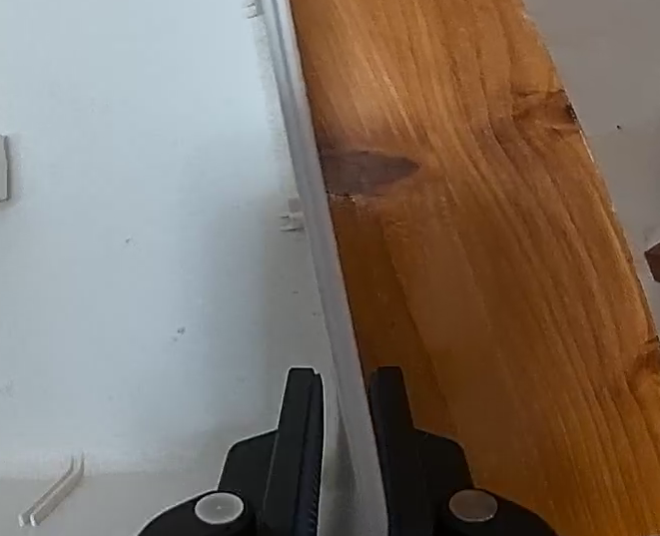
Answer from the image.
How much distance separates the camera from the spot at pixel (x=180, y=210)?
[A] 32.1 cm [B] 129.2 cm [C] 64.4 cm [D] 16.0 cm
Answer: D
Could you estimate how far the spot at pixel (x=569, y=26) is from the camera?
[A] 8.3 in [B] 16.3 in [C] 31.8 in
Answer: C
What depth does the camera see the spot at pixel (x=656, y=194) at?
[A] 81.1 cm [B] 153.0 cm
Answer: A
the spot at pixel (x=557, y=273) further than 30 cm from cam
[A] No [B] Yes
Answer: A
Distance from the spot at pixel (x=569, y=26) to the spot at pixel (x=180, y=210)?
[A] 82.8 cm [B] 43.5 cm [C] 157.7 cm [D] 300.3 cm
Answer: A
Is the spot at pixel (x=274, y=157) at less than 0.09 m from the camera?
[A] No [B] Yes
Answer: A
